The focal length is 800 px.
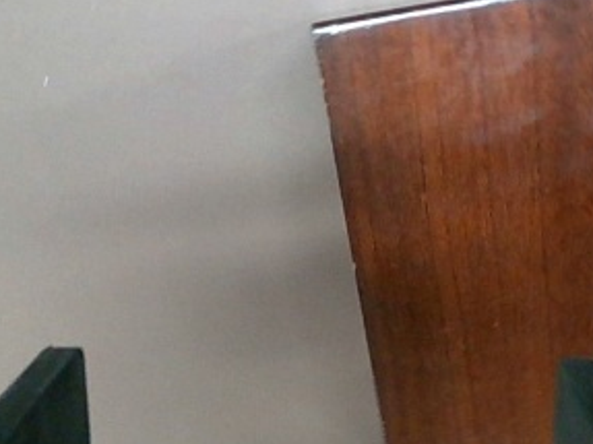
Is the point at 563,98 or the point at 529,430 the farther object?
the point at 529,430

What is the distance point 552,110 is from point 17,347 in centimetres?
44.9

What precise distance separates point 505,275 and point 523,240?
0.061ft

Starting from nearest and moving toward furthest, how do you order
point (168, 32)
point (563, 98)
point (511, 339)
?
1. point (563, 98)
2. point (511, 339)
3. point (168, 32)

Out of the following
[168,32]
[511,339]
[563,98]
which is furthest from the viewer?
[168,32]

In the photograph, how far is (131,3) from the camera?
55.4cm

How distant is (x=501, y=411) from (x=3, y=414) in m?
0.301

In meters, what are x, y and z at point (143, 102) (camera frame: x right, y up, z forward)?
(-0.109, 0.086, 0.572)

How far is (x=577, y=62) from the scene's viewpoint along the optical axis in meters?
0.346

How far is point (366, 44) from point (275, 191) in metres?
0.246

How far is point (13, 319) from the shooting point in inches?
24.43

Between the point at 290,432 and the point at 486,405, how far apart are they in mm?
270

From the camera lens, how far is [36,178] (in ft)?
1.938

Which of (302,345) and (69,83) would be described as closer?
(69,83)

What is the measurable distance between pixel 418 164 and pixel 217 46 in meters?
0.246

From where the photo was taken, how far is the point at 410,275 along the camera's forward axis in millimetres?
376

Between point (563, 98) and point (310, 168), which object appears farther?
point (310, 168)

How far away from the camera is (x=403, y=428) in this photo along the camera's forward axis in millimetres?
397

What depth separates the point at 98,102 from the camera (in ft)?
1.882

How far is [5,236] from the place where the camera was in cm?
60.4

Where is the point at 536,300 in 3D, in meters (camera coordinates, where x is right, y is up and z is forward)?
(0.112, -0.036, 0.376)

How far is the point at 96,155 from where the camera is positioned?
23.00 inches

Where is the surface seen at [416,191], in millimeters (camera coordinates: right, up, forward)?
(55, 15, 365)
